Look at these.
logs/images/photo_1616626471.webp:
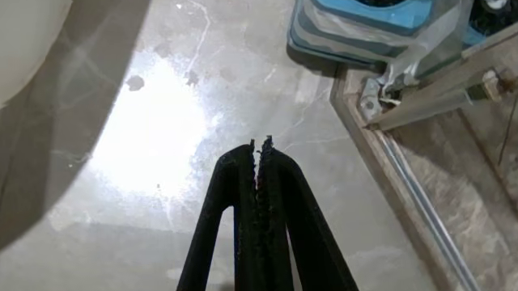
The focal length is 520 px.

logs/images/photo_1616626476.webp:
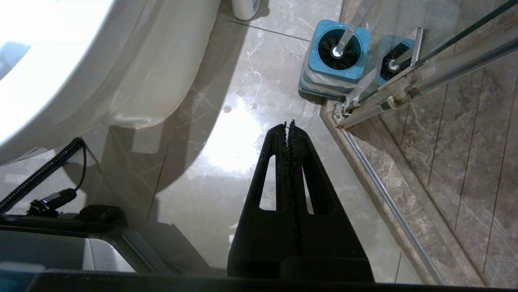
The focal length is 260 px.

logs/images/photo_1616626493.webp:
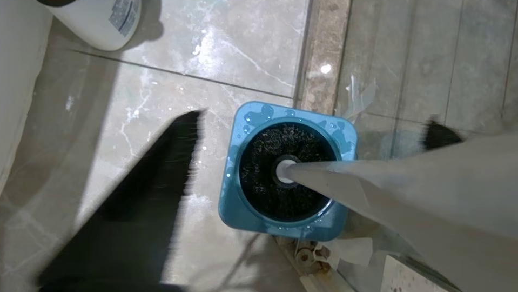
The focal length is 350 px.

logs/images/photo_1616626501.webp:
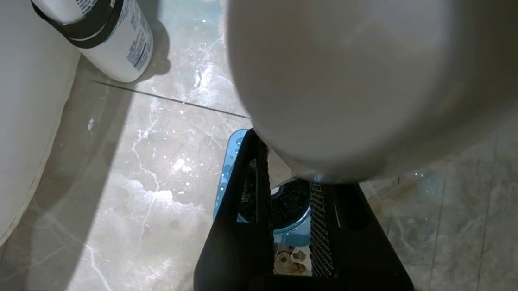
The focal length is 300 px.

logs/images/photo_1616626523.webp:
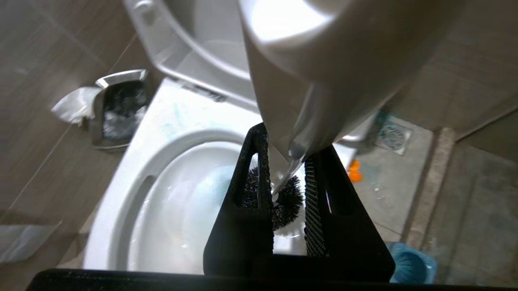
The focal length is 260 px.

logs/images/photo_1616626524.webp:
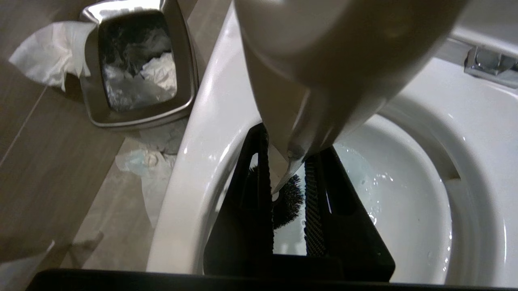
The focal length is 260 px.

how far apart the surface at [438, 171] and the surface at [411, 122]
Approx. 7.4 cm.
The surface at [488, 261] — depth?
Approx. 25.9 cm.
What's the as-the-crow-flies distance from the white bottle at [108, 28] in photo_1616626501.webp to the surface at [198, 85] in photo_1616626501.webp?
Approx. 16.7 cm.
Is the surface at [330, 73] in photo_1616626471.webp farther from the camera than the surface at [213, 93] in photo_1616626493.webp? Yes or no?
Yes.
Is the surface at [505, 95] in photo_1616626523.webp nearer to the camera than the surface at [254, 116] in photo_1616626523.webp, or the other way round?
The surface at [254, 116] in photo_1616626523.webp.
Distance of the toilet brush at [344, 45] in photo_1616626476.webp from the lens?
Approx. 44.1 cm.
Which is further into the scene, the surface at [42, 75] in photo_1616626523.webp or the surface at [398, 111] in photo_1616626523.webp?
The surface at [398, 111] in photo_1616626523.webp.
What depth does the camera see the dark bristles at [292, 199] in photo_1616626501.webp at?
Approx. 28.6 cm.
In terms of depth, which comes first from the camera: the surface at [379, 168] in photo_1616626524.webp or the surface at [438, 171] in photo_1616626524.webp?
The surface at [438, 171] in photo_1616626524.webp.
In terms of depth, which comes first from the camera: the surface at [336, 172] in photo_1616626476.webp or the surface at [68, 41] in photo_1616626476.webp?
The surface at [68, 41] in photo_1616626476.webp.
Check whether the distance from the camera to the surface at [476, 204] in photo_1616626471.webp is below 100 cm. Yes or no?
Yes.
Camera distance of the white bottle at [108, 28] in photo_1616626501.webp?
Approx. 30.5 cm.
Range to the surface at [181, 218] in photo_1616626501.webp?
Approx. 43.6 cm.
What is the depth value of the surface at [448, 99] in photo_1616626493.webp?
Approx. 45.4 cm.
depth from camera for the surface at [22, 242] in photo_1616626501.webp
Approx. 40.4 cm.
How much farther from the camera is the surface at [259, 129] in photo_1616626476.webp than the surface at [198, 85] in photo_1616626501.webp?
17.5 cm.
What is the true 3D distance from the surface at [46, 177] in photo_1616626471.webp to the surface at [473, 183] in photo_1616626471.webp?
Approx. 47.4 cm.
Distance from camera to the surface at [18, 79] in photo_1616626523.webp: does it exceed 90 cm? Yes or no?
No.
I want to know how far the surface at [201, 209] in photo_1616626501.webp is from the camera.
Approx. 44.2 cm.
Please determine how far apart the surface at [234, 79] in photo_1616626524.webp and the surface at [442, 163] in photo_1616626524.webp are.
Approx. 26.4 cm.
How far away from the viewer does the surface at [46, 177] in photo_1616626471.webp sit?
Approx. 57.4 cm.
